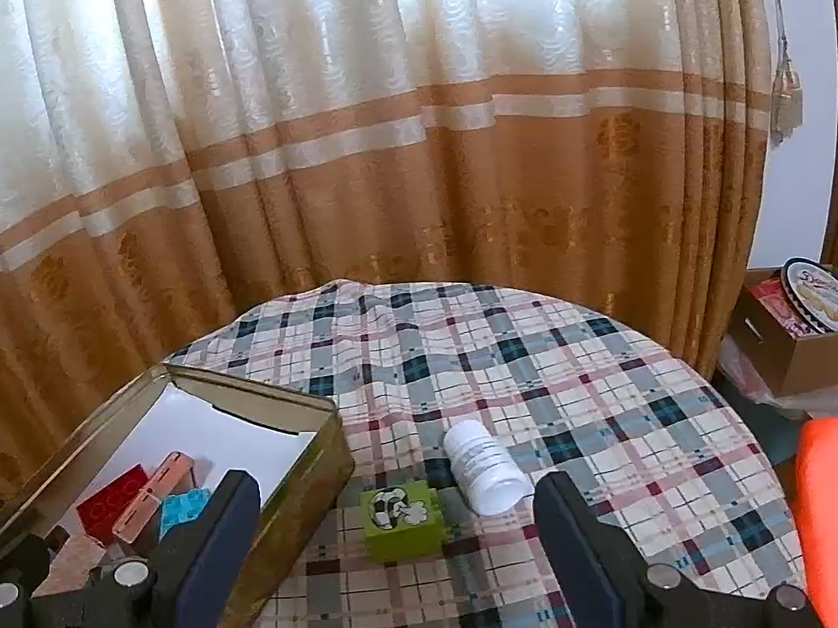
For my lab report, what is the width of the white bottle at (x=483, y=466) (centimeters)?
3.5
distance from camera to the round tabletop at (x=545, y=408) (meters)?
0.327
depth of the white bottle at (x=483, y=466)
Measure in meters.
0.257
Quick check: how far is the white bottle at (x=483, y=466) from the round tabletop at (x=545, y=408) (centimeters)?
9.4
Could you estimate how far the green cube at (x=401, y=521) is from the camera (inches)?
9.6
